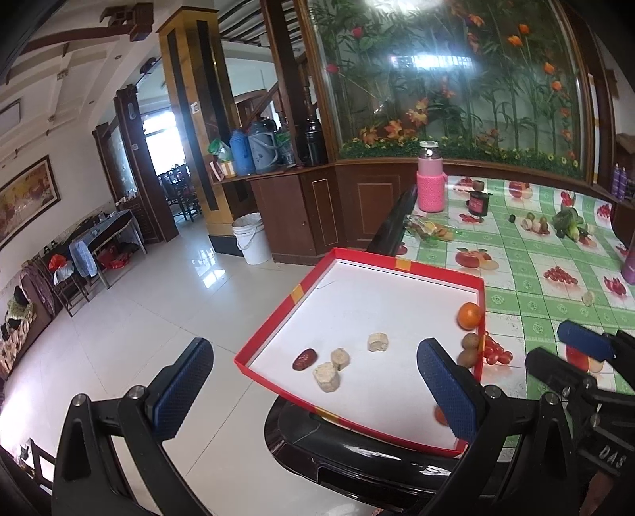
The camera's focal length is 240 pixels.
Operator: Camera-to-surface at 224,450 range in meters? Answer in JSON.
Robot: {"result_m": 0.79}
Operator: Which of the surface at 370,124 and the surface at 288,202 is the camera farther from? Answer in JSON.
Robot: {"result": "surface at 288,202"}
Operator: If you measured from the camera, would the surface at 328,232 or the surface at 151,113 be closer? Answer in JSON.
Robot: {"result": "surface at 328,232"}
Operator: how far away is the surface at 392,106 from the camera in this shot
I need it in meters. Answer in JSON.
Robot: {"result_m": 1.16}
